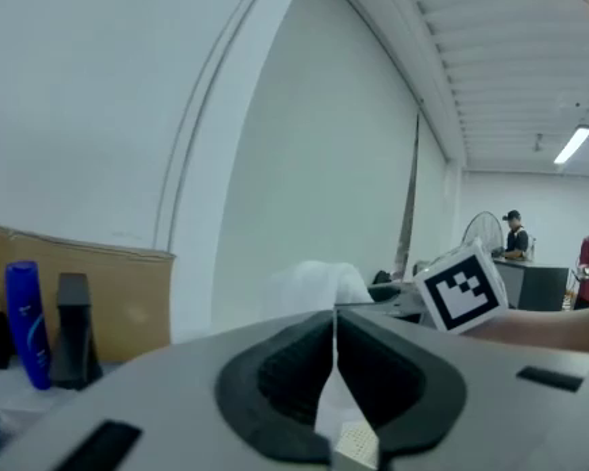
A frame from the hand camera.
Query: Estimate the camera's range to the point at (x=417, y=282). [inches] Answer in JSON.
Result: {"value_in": 6}
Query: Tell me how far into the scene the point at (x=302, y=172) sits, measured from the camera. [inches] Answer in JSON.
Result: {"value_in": 31}
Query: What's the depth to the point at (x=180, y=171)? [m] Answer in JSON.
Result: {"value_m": 0.37}
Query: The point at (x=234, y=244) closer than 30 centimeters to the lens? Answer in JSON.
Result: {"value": false}
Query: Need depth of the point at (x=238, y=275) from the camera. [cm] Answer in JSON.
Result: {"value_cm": 67}
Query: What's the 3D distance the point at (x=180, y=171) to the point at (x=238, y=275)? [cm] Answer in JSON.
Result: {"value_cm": 39}
